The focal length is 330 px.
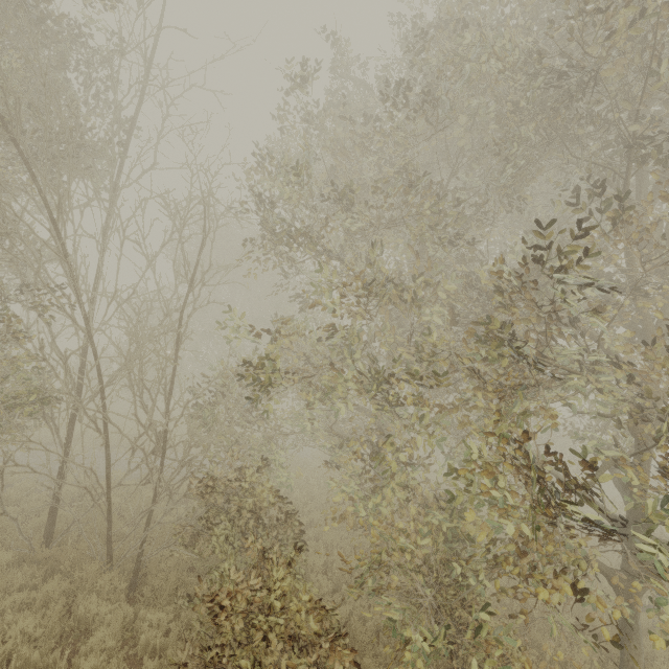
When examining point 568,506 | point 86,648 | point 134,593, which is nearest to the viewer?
point 568,506

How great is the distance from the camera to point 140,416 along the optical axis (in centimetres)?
1969

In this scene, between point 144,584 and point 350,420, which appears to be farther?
point 144,584

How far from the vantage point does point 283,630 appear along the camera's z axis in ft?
13.4

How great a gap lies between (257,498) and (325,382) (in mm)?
2864

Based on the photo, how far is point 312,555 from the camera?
336 inches

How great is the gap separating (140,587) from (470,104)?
11.6 metres

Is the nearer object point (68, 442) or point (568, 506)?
point (568, 506)

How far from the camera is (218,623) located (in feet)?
12.3

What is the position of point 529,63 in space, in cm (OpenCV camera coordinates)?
(344, -479, 591)

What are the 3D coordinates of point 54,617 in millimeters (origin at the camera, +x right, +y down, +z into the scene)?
(-4412, 4461, 5277)

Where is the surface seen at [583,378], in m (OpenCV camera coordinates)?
(3.71, 0.66, 4.97)

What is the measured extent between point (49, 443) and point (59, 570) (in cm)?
970

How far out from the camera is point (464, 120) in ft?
23.3

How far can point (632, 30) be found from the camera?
4.16 meters

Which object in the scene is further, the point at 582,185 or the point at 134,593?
the point at 582,185

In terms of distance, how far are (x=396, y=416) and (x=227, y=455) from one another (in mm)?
3749

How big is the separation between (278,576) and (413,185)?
686 centimetres

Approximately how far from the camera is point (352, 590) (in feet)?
14.8

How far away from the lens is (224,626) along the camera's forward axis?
12.5ft

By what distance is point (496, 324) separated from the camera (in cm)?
416

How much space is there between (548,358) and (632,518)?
4.02 m

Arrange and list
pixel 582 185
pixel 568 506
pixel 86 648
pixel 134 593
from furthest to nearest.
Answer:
pixel 582 185, pixel 134 593, pixel 86 648, pixel 568 506
